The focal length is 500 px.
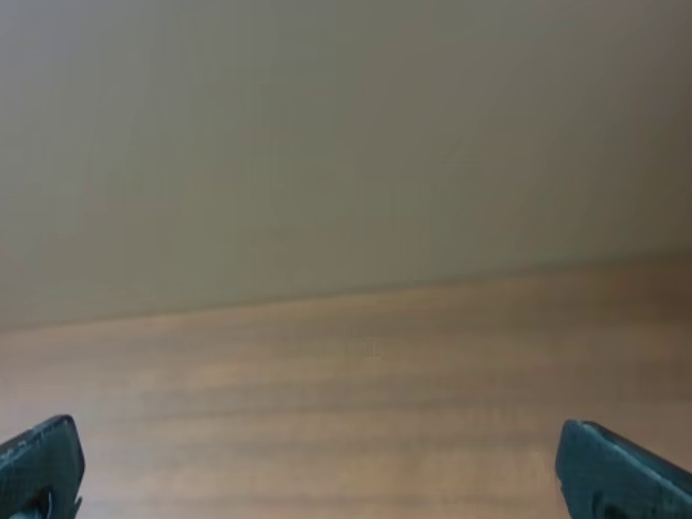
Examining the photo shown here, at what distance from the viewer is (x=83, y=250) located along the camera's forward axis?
676 mm

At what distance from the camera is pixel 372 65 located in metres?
0.528

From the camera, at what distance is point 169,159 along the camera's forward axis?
23.67 inches

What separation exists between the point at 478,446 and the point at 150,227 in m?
0.482

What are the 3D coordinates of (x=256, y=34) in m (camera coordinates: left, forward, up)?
(0.095, 0.523, 0.239)

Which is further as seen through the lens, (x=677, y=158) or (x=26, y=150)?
(x=26, y=150)

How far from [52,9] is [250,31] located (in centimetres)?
22.0

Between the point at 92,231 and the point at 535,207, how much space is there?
0.570 meters

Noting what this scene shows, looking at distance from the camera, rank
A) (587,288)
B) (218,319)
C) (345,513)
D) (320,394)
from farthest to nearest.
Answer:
(218,319) → (587,288) → (320,394) → (345,513)

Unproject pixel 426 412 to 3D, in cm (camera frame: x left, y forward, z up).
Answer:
(-7.1, 44.1, -13.5)

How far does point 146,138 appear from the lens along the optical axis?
0.591m

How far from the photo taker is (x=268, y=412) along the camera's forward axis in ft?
1.565

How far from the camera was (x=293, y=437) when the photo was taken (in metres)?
0.441

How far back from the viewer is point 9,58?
559 mm

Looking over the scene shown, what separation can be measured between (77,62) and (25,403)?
1.313ft

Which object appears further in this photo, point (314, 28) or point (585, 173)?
point (585, 173)

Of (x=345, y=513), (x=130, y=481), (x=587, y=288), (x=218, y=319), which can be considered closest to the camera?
(x=345, y=513)

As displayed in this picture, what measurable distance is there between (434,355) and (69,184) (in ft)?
1.651

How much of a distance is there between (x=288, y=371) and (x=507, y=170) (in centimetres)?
33.2

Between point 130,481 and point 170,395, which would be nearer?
point 130,481

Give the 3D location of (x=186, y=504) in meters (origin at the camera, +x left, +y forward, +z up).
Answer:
(0.128, 0.391, -0.196)

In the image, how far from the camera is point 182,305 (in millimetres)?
704

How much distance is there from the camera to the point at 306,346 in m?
0.570
